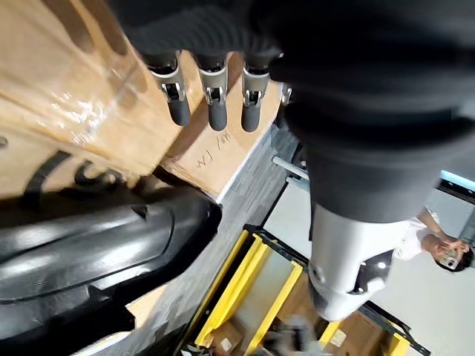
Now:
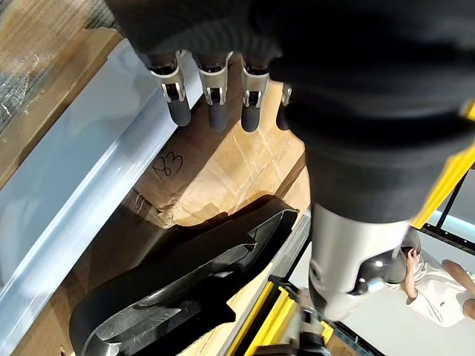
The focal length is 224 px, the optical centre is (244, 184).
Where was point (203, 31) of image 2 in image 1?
on the gripper
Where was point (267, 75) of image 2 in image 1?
on the gripper
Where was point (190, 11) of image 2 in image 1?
on the gripper
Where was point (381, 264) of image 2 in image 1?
on the gripper
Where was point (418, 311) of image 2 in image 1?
hidden
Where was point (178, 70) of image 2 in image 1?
on the gripper
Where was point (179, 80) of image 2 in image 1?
on the gripper
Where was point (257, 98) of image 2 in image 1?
on the gripper
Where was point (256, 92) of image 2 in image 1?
on the gripper
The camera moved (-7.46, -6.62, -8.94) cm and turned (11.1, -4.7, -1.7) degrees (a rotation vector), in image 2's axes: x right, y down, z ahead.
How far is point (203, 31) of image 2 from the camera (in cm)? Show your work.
In image 1: it moves with the camera, so can't triangulate
Estimated depth ≈ 6.4 cm
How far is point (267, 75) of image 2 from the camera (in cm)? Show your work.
In image 1: it moves with the camera, so can't triangulate
Estimated depth ≈ 12.9 cm
